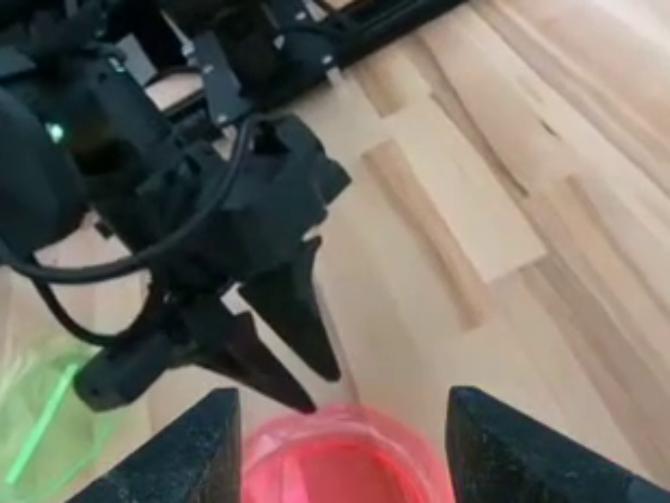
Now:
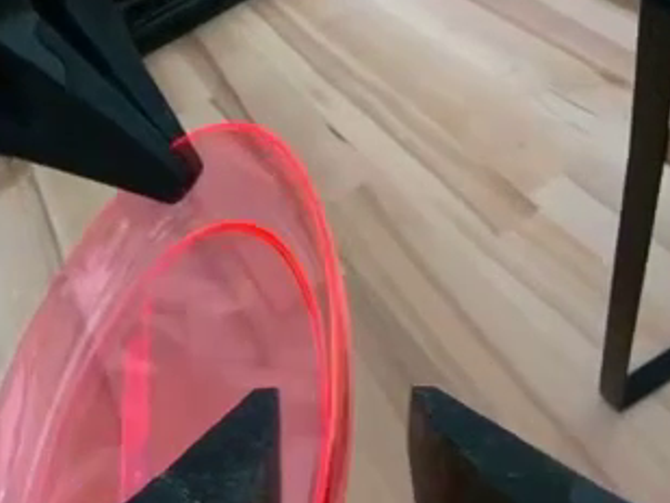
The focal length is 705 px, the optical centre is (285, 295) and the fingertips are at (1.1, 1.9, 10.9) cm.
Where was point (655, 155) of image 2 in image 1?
out of view
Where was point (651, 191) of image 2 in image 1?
out of view
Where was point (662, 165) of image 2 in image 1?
out of view
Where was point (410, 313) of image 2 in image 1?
[607, 294]
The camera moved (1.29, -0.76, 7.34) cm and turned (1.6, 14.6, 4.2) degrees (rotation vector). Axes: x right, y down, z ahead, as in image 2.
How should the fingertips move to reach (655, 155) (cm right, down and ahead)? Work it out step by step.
Same point in image 1: out of view, so can't triangulate
Depth ≈ 17.2 cm
Right of the camera = (x − centre x) × depth ÷ focal length = (655 − 285) × 17.2 ÷ 705 = 9.0 cm
Down from the camera = (y − centre y) × depth ÷ focal length = (155 − 295) × 17.2 ÷ 705 = -3.4 cm
From the fingertips = (right, down, depth) − fingertips = (9.0, -3.4, 17.2) − (1.1, 1.9, 10.9) = (7.9, -5.3, 6.3) cm
If I closed now, would that point be between the fingertips? no
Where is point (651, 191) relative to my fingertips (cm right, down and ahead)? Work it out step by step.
Same point in image 1: out of view, so can't triangulate
Depth ≈ 18.2 cm
Right of the camera = (x − centre x) × depth ÷ focal length = (651 − 285) × 18.2 ÷ 705 = 9.4 cm
Down from the camera = (y − centre y) × depth ÷ focal length = (191 − 295) × 18.2 ÷ 705 = -2.7 cm
From the fingertips = (right, down, depth) − fingertips = (9.4, -2.7, 18.2) − (1.1, 1.9, 10.9) = (8.3, -4.6, 7.3) cm
If I closed now, would that point be between the fingertips? no
